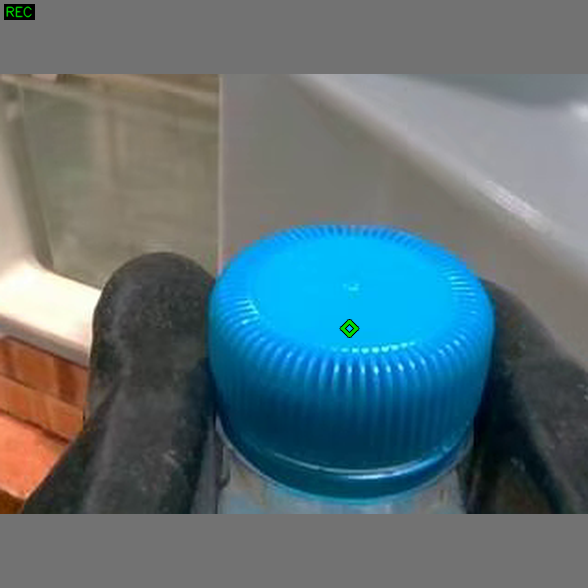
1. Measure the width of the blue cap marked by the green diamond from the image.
Roughly 1.1 in.
